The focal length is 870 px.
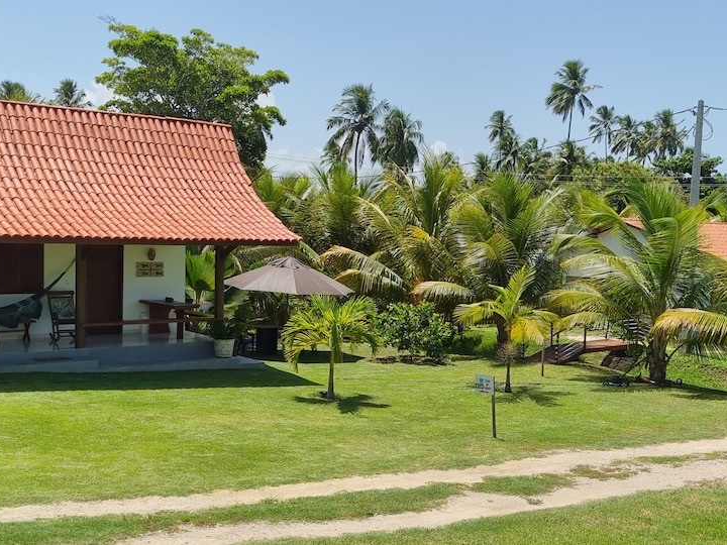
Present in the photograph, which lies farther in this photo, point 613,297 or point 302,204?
point 302,204

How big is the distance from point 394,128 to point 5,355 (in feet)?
162

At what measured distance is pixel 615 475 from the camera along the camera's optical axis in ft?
28.5

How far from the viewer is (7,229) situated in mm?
13205

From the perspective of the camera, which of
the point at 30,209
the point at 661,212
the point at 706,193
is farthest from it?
the point at 706,193

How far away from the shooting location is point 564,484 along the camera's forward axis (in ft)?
27.0

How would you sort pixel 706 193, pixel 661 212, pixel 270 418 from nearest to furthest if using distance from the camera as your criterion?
pixel 270 418 → pixel 661 212 → pixel 706 193

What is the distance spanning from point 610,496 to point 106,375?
8.87m

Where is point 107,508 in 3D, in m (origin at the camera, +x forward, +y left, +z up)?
(6.92, 2.01, -1.86)

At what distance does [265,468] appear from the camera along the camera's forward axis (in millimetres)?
8501

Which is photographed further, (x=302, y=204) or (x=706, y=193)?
(x=706, y=193)

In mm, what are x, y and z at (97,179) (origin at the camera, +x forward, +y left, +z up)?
(15723, 4757, 1674)

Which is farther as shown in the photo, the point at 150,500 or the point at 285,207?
the point at 285,207

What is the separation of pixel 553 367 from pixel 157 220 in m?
9.64

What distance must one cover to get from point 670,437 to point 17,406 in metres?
8.25

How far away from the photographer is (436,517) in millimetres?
6935

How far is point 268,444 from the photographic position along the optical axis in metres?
9.59

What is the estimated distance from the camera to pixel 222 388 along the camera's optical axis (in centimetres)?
1352

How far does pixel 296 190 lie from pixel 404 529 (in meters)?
20.1

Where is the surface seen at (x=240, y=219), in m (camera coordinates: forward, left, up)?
(15.87, 2.23, 0.97)

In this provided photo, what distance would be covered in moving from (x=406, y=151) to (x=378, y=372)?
45286 millimetres

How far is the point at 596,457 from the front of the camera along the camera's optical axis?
31.3ft

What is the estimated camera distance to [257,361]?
16.0 metres
